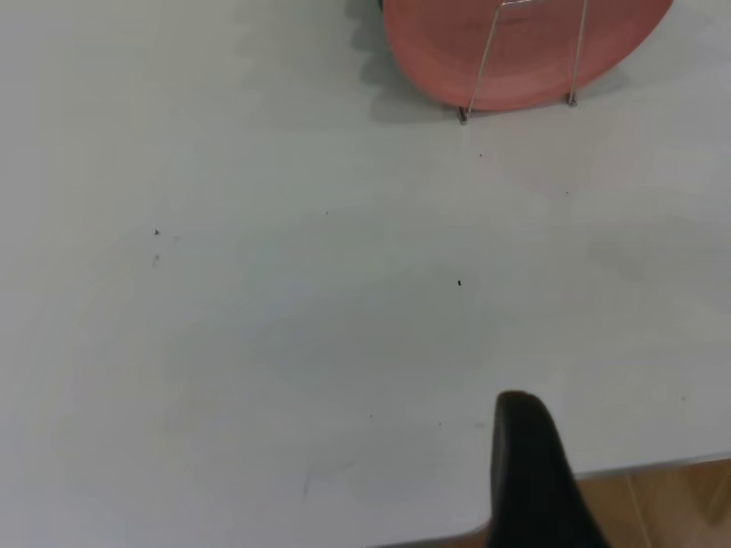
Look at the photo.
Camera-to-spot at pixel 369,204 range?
50.5 centimetres
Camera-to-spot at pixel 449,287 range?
47.2 centimetres
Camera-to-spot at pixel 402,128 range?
53.5 centimetres
